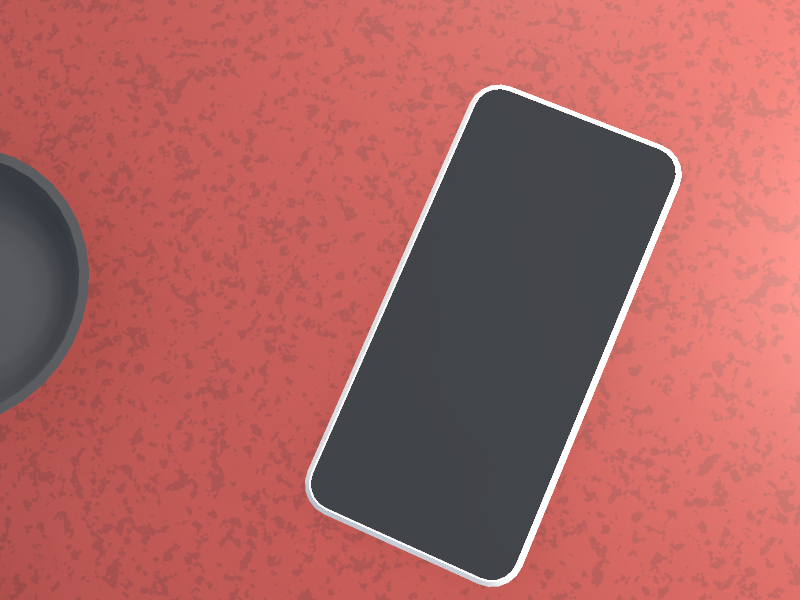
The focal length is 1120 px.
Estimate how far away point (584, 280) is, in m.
0.338
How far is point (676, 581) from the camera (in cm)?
33.0
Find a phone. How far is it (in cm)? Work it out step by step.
Position in the image: (493, 334)
Opposite edges: (402, 549), (581, 115)
Size in the image = √((581 − 402)² + (549 − 115)²) = 469 px
Physical size ≈ 14.3 cm
Distance = focal length × physical size / size in the image = 1120 × 14.3 / 469 = 34.1 cm
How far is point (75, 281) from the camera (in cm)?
34.2
